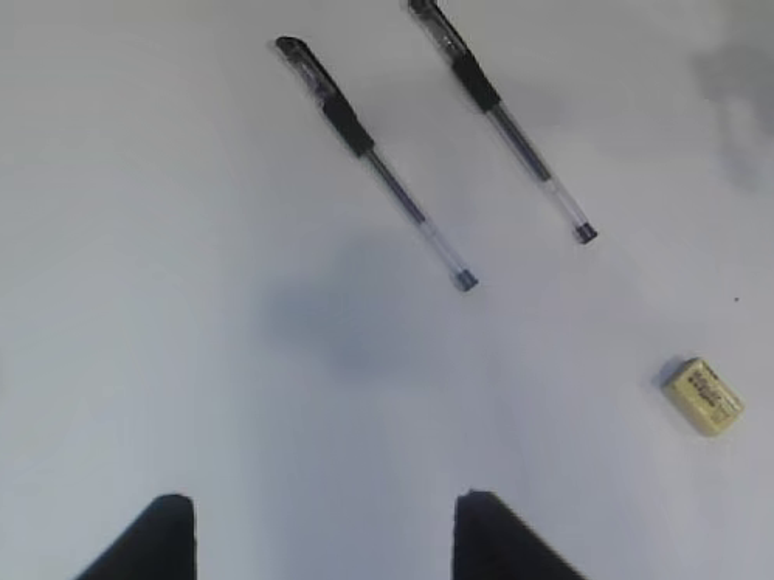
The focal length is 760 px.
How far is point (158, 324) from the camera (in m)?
0.34
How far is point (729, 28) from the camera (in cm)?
42.5
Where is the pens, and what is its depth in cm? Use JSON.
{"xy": [374, 160], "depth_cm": 36.7}
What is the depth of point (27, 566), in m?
0.31
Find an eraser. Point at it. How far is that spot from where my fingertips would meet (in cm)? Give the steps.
Where the fingertips would meet: at (326, 548), depth ~ 12.0 cm
Eraser: at (703, 394), depth ~ 36.6 cm
Forward = object depth - fingertip depth = 36.6 - 12.0 = 24.6 cm
Right of the fingertips ~ 18.4 cm
Down from the fingertips ~ -0.9 cm
Straight-line distance = sqrt(forward**2 + right**2 + down**2) = sqrt(24.6**2 + 18.4**2 + (-0.9)**2) = 30.7 cm
